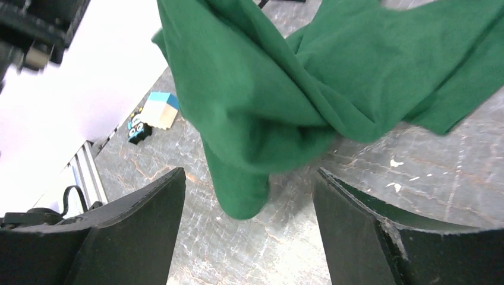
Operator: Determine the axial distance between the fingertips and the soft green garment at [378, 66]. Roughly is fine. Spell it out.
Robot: Sixteen centimetres
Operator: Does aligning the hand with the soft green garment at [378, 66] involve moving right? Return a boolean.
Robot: True
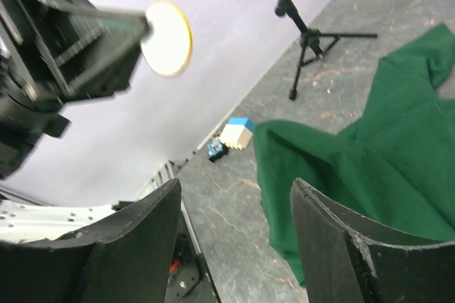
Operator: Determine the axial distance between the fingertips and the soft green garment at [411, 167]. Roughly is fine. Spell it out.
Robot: Ten centimetres
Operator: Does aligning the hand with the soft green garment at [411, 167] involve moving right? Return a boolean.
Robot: True
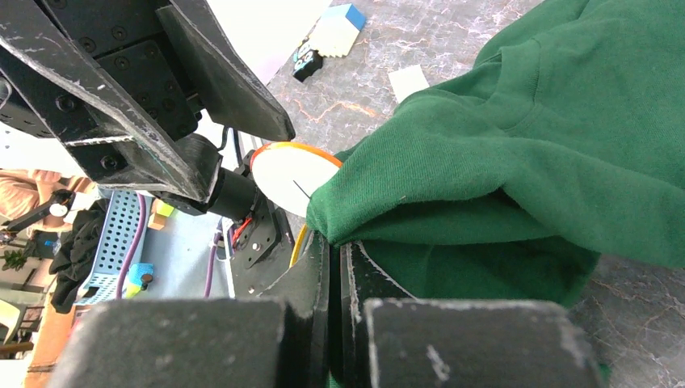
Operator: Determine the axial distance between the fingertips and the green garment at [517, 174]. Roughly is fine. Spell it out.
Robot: One centimetre
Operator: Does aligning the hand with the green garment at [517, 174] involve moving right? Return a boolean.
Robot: True
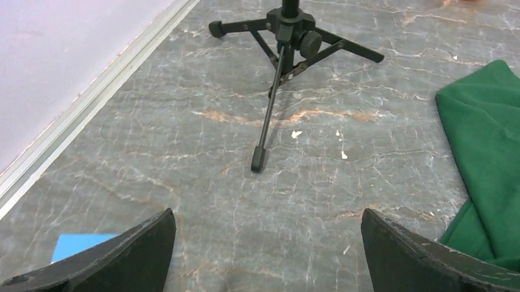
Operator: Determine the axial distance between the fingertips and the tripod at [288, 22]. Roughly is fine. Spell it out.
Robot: Eighteen centimetres
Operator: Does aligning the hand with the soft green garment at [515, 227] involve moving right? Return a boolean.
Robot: True
